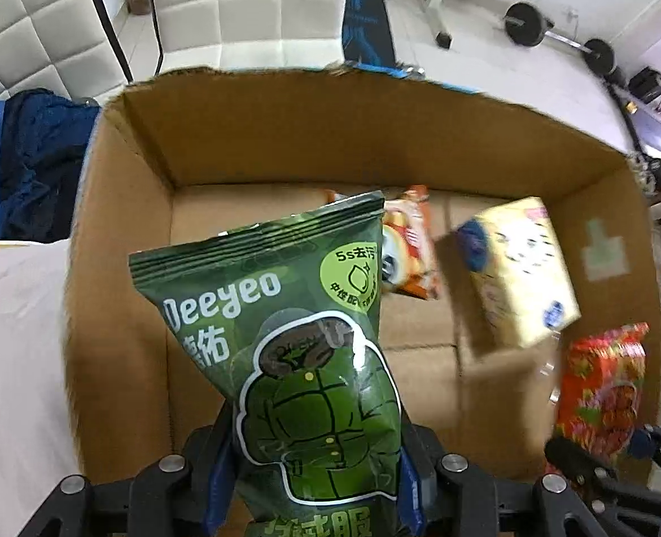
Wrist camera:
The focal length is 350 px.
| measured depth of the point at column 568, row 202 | 24.9 centimetres. |
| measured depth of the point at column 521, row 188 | 25.1 centimetres. |
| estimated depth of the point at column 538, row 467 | 22.7 centimetres. |
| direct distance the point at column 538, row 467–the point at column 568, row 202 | 23.3 centimetres. |
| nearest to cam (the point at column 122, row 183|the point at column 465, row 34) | The point at column 122, row 183. |
